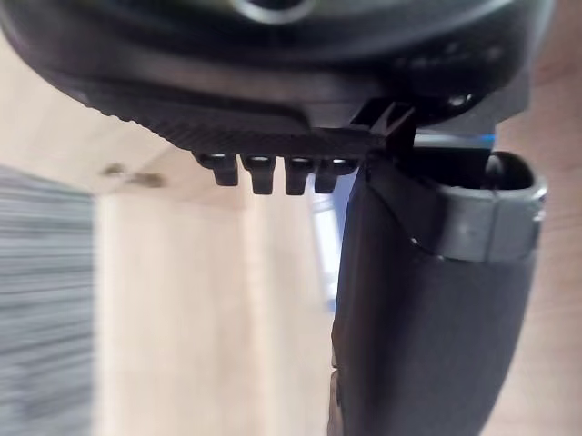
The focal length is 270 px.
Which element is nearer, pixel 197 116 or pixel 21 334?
pixel 197 116

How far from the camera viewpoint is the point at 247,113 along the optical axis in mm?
59

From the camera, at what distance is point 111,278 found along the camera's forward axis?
21.77 inches

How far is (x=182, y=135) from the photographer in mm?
83

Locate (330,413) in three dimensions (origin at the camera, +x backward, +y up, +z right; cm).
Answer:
(-8.8, -5.9, 1.0)

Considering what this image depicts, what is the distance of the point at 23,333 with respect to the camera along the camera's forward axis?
462mm

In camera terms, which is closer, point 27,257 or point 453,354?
point 453,354

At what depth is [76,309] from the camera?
531 millimetres

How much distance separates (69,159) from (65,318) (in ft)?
0.979

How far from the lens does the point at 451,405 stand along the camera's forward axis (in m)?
0.055

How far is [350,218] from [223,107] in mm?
37

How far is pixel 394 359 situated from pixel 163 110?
72 mm

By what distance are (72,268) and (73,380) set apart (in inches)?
8.25

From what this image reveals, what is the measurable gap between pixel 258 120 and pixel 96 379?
0.683 metres

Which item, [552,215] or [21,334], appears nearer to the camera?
[552,215]

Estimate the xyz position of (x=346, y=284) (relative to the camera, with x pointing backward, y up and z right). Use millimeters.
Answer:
(-67, -13, 11)

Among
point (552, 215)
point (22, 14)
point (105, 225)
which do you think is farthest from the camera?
point (105, 225)

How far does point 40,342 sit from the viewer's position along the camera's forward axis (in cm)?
47.7

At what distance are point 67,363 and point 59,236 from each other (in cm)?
24.3

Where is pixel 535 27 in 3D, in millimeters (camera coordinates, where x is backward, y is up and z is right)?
(-41, 32, 36)

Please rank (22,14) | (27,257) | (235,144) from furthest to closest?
(27,257)
(235,144)
(22,14)

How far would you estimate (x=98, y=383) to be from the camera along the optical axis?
1.726 feet

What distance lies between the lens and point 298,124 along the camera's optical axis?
66 mm
